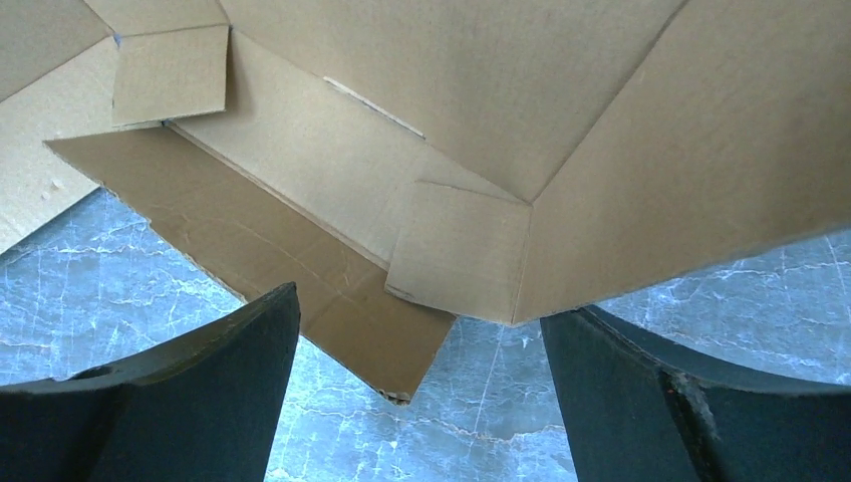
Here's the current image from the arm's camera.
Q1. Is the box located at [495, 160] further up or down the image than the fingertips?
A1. up

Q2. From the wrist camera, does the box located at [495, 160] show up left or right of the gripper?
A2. right

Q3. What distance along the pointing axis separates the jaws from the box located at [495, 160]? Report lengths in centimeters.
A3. 5

